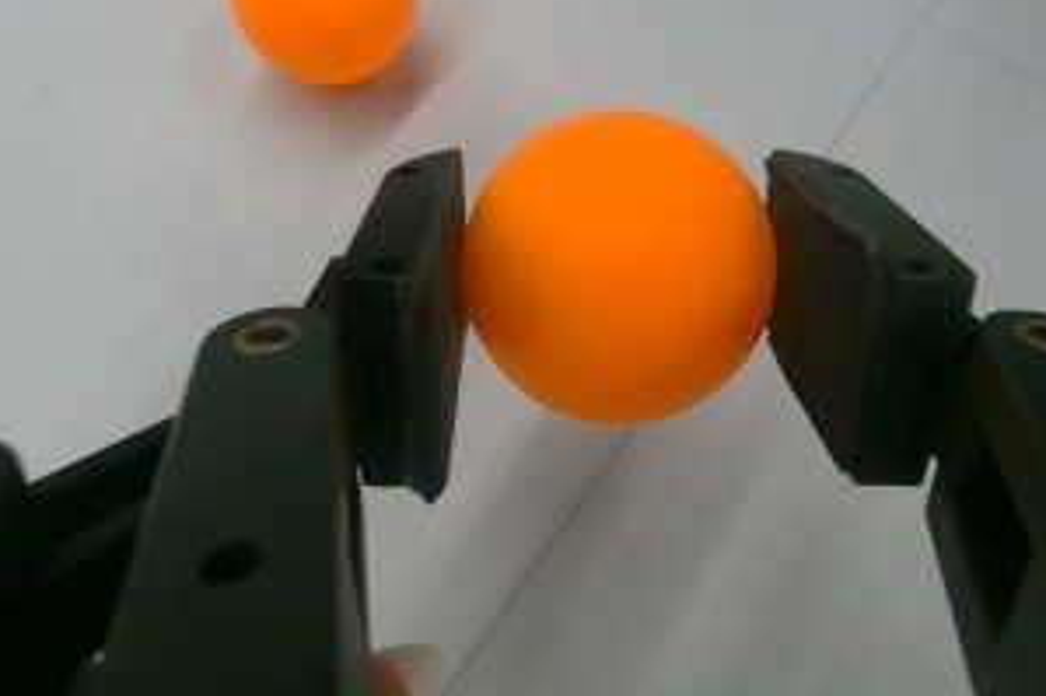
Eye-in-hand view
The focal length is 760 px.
The orange ball at pixel (x=620, y=257) is approximately 4 cm in width.
The distance between the camera and the orange ball at pixel (x=620, y=257) comes out to 9 cm.
